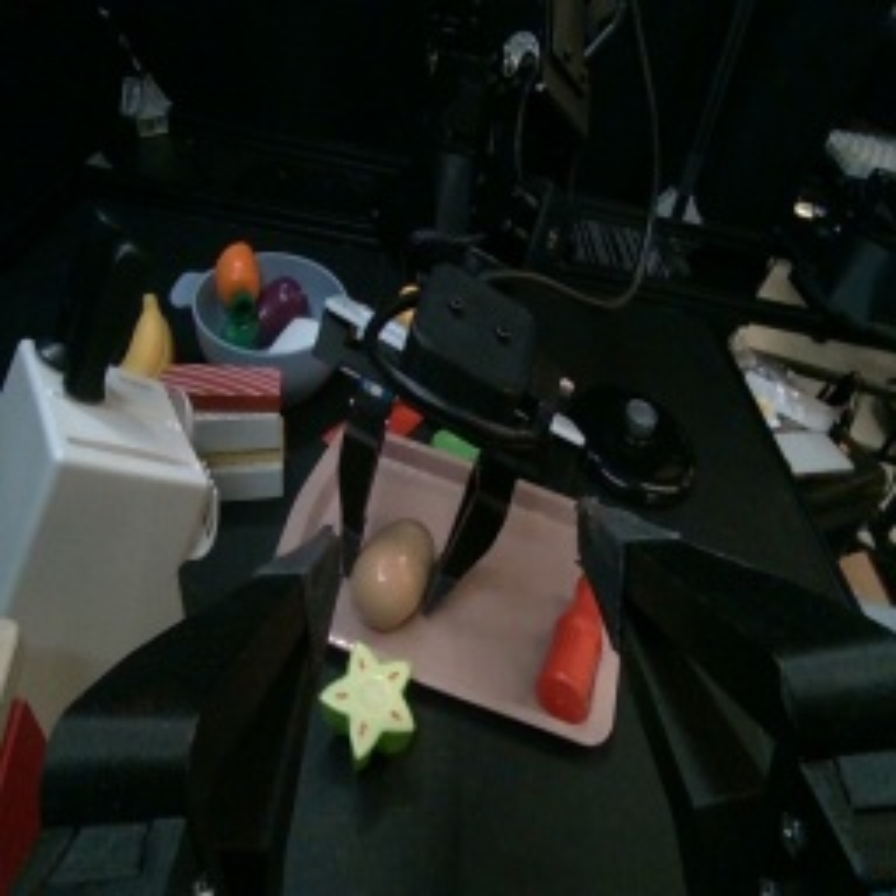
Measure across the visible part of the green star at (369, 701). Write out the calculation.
True size ≈ 4.1 cm
Edge pixels: (327, 719), (404, 687)
Size in pixels = sqrt((404 - 327)^2 + (719 - 687)^2) = 83 px
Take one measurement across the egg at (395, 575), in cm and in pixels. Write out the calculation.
True size ≈ 4.3 cm
Edge pixels: (359, 557), (424, 590)
Size in pixels = sqrt((424 - 359)^2 + (590 - 557)^2) = 73 px
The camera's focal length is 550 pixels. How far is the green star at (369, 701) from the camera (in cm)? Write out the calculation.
Distance from the camera = focal length * true size / size in pixels = 550 * 4.1 / 83 = 27.2 cm
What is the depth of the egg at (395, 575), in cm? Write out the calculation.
Distance from the camera = focal length * true size / size in pixels = 550 * 4.3 / 73 = 32.4 cm
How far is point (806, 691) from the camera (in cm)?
7.2
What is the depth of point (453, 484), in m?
0.415
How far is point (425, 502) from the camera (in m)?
0.401
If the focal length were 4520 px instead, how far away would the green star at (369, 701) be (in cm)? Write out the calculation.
Distance from the camera = focal length * true size / size in pixels = 4520 * 4.1 / 83 = 223.3 cm
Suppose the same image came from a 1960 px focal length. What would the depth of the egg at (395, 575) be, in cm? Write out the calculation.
Distance from the camera = focal length * true size / size in pixels = 1960 * 4.3 / 73 = 115.5 cm
